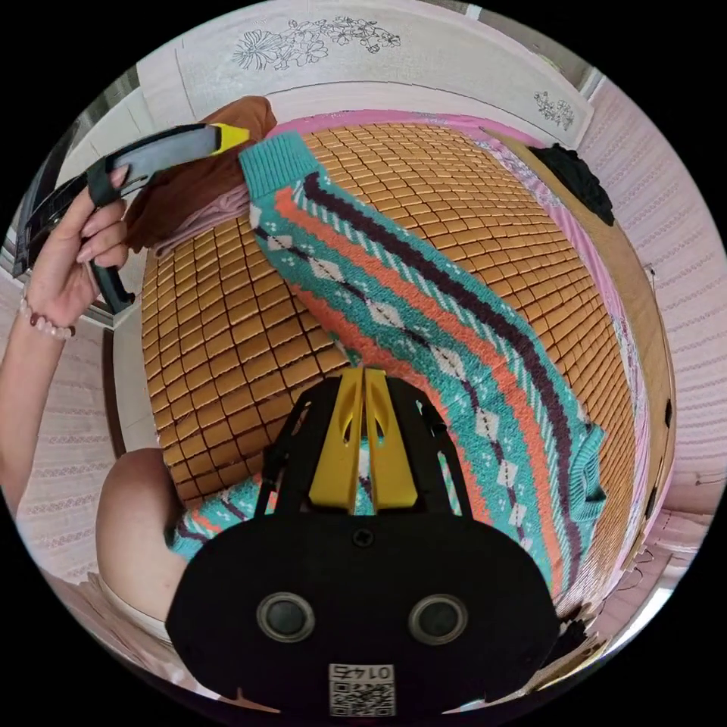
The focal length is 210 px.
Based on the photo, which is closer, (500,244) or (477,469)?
(477,469)

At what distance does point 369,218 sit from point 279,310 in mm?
196

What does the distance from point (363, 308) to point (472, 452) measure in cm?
22.7

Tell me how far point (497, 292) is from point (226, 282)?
0.42m

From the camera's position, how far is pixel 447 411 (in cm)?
23.4

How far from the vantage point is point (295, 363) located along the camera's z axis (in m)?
0.25

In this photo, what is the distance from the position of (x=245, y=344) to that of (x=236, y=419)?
9.7 cm

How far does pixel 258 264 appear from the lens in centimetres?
26.9

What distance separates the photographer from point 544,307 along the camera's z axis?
292mm

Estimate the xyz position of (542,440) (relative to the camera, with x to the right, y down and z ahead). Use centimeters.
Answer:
(27.2, 10.4, 24.1)

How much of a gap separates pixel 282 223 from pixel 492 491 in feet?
1.65

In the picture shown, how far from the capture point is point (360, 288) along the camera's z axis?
25.7cm

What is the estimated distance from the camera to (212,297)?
0.26 meters

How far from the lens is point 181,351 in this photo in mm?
245

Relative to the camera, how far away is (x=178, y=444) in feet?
0.73

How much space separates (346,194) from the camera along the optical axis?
0.915ft

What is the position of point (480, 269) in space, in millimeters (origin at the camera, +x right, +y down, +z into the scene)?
(193, -166, 292)

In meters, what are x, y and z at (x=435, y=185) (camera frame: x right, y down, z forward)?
(0.149, -0.380, 0.320)

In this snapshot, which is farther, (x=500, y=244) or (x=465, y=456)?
(x=500, y=244)

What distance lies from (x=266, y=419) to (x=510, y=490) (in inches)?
13.74
